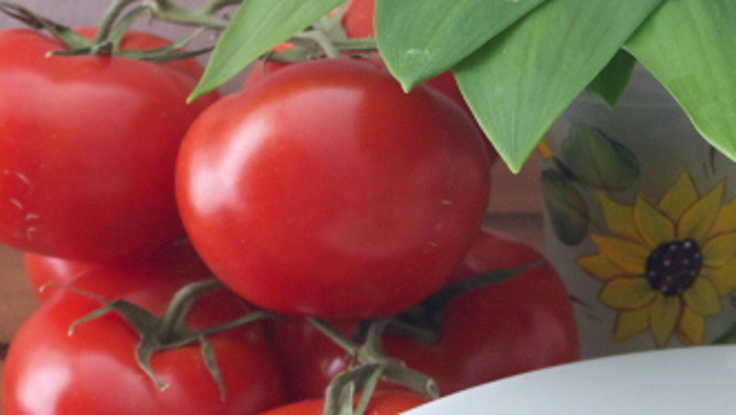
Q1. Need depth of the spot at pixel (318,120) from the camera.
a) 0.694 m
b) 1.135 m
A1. a)

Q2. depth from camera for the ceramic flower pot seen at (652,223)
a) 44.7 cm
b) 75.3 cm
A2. b)

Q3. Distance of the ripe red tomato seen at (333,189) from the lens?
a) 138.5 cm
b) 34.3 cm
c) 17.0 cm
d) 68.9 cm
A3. d)

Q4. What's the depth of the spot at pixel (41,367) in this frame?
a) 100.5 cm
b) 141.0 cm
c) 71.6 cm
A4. c)

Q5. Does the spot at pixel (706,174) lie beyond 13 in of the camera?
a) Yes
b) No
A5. a)

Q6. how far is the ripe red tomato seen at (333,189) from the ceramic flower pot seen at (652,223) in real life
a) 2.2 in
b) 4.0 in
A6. b)

